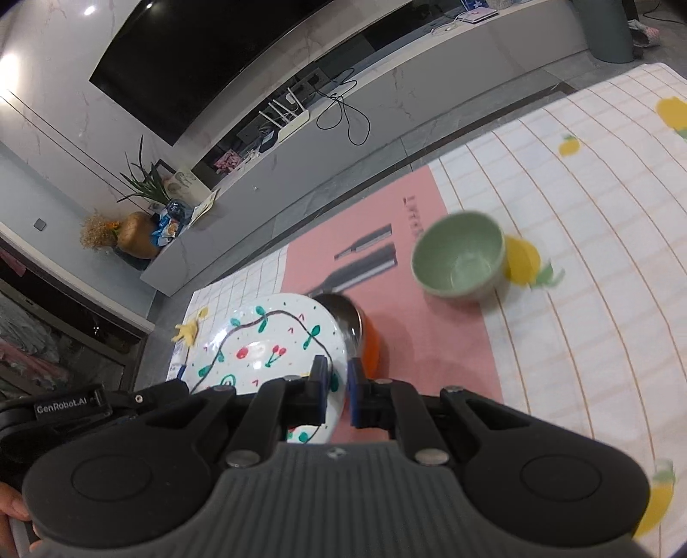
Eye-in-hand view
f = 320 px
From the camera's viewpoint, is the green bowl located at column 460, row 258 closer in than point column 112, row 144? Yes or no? Yes.
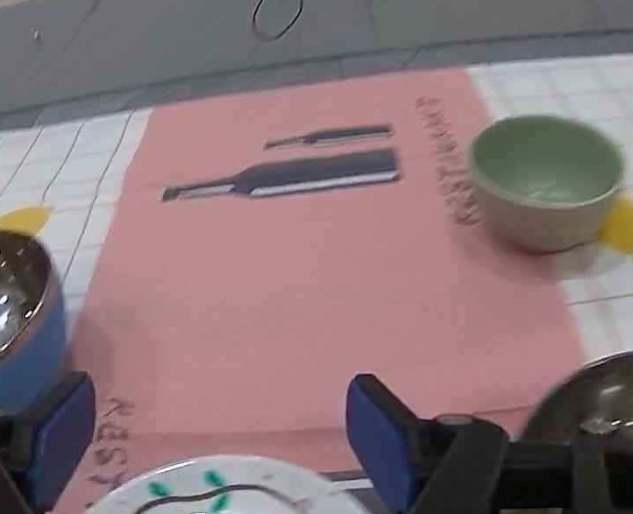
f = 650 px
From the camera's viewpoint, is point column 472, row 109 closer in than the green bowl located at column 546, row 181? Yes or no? No.
